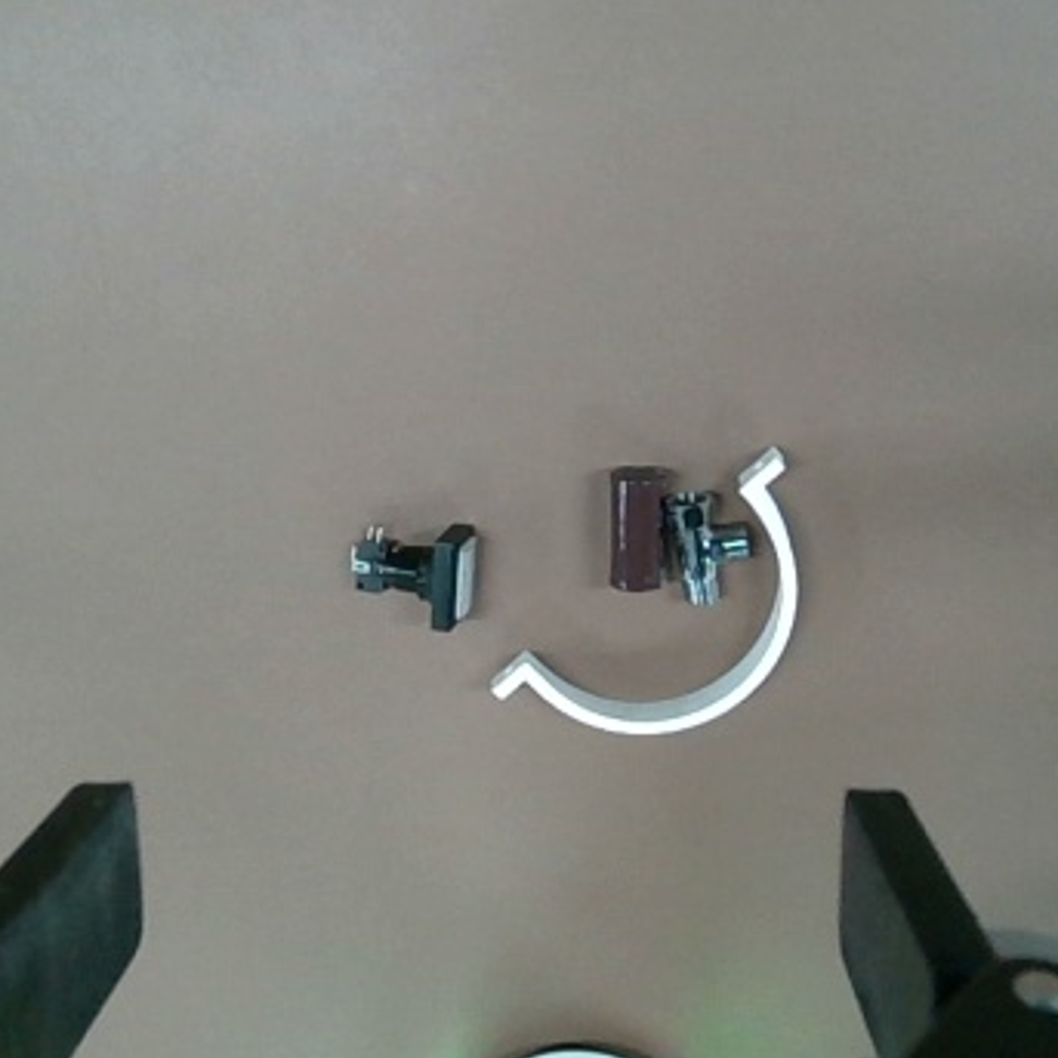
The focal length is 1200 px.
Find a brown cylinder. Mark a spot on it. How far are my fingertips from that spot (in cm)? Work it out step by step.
Where the fingertips would meet: pixel (490, 856), depth ≈ 16.4 cm
Brown cylinder: pixel (640, 485), depth ≈ 61.3 cm
Forward = object depth − fingertip depth = 61.3 − 16.4 = 44.9 cm
Right of the fingertips ≈ 4.9 cm
Down from the fingertips ≈ -2.1 cm
Straight-line distance = √(forward² + right² + down²) = √(44.9² + 4.9² + (-2.1)²) = 45.2 cm
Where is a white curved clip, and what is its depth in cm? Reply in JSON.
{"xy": [633, 717], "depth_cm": 64.7}
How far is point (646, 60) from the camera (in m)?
0.593
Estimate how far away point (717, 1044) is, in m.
0.705
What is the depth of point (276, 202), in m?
0.619
